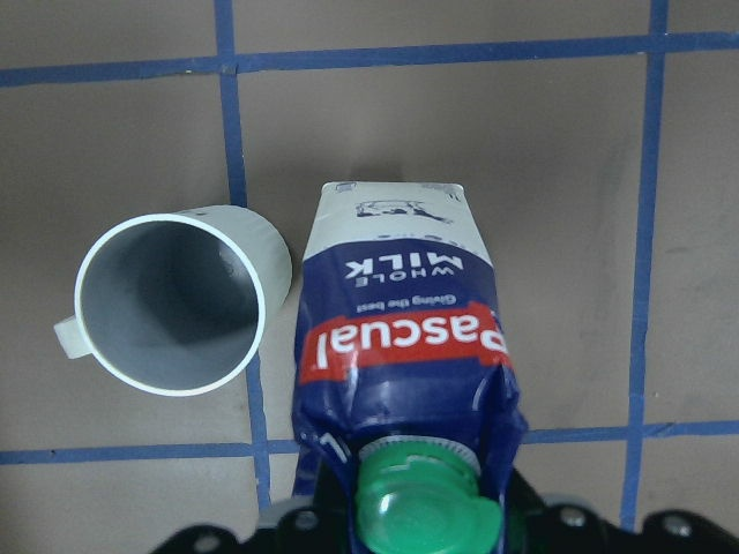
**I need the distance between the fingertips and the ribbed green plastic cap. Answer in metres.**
0.04 m

